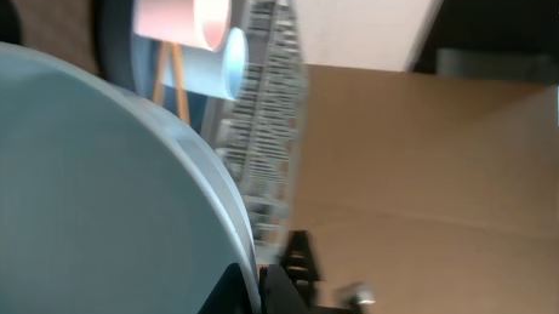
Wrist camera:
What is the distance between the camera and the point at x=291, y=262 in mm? 510
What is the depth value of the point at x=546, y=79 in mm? 1098
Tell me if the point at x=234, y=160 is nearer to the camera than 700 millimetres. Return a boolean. true
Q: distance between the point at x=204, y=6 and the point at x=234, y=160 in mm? 206
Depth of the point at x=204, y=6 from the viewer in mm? 349
